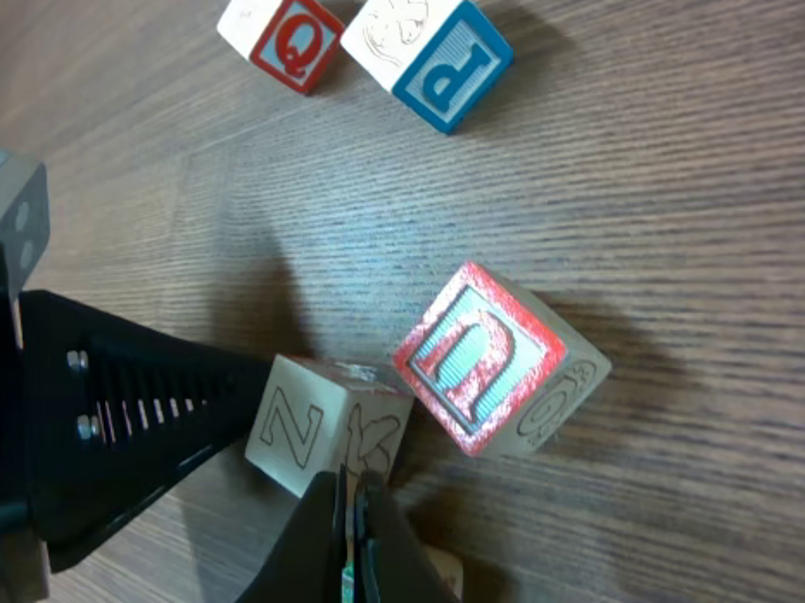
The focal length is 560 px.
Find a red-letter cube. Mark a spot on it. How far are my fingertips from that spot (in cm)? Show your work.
Where the fingertips would meet: pixel (347, 496), depth ~ 9.5 cm
Red-letter cube: pixel (494, 360), depth ~ 11.2 cm
Ahead = object depth - fingertip depth = 11.2 - 9.5 = 1.7 cm
Right of the fingertips ~ 2.9 cm
Down from the fingertips ~ -2.1 cm
Distance = sqrt(ahead**2 + right**2 + down**2) = sqrt(1.7**2 + 2.9**2 + (-2.1)**2) = 4.0 cm
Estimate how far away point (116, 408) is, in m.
0.158
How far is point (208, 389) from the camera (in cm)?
17.9
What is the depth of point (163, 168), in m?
0.275
